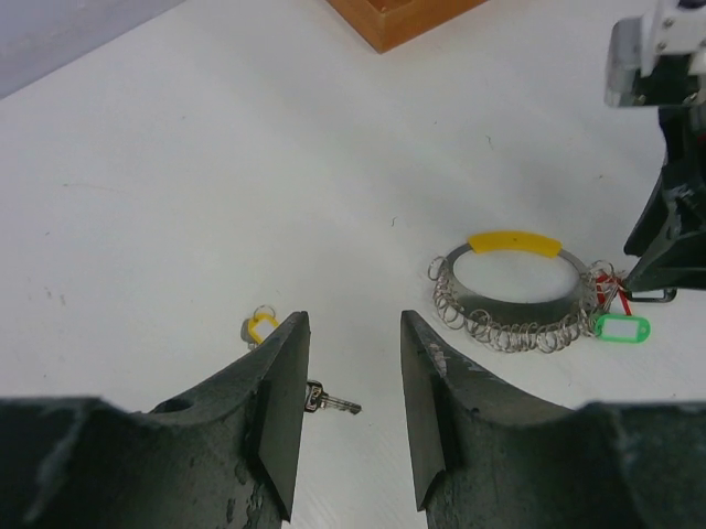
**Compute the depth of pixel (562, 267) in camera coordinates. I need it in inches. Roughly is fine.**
Roughly 15in from the viewpoint.

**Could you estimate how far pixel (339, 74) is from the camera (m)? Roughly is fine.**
Depth: 0.47m.

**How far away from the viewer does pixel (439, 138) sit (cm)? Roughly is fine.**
The depth is 44cm.

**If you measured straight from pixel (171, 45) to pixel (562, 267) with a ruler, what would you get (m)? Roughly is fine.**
I'd say 0.48m.

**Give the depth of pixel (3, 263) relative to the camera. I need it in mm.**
378mm from the camera.

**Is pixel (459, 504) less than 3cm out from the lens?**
no

